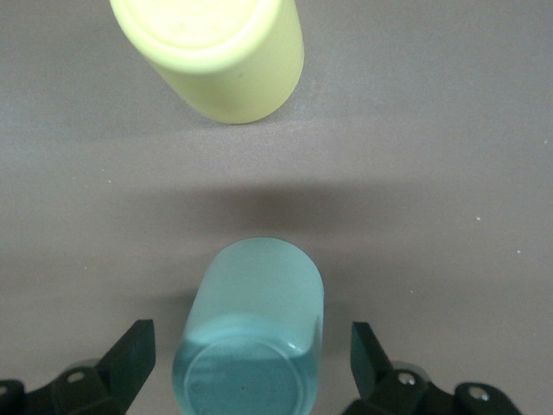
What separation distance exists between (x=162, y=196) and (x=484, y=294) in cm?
20.0

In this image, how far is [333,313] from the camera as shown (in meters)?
0.204

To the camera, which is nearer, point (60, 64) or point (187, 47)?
point (187, 47)

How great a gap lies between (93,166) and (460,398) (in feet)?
0.674

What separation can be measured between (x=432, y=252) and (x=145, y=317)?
0.180 m

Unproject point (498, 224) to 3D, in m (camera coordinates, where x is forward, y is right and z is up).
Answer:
(0.192, 0.127, -0.009)

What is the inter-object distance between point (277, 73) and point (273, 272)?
9.0 cm

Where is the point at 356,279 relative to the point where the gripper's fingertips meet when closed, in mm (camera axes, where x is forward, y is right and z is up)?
(37, 57, 17)

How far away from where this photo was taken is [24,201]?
199 mm

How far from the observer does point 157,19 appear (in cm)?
10.5

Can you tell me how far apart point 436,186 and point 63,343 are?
251 millimetres

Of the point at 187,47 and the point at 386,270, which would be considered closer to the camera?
the point at 187,47

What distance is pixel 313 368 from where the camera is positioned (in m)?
0.124

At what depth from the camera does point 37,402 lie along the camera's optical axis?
10.1cm

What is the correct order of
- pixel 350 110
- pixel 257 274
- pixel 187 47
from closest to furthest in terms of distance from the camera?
pixel 187 47
pixel 257 274
pixel 350 110

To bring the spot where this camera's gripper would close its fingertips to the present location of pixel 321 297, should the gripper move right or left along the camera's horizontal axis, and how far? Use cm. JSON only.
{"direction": "right", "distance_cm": 3.4}

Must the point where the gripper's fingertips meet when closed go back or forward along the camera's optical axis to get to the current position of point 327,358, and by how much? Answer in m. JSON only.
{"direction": "forward", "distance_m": 0.045}

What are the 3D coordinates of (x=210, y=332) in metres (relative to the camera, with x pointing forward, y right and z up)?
(0.120, -0.025, -0.045)

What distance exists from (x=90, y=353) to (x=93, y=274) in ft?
0.176

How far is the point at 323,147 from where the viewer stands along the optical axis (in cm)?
18.9

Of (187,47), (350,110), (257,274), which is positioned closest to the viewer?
(187,47)

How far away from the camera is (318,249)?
0.199 m

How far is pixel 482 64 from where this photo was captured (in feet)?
0.590

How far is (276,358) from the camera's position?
11.7 cm

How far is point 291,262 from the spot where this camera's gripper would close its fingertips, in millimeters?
38

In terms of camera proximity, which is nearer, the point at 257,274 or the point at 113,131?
the point at 257,274

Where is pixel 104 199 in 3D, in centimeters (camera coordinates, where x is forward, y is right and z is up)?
(19.8, -10.3, 0.6)
